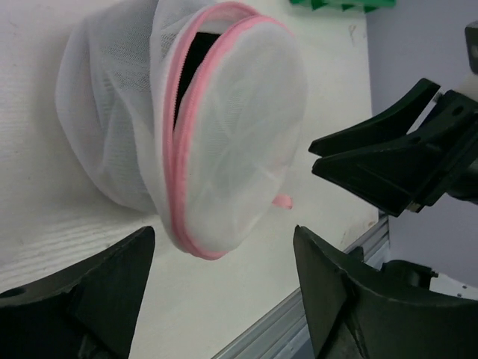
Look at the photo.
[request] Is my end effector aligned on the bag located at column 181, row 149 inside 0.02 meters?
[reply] no
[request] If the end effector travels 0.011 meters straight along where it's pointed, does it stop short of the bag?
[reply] yes
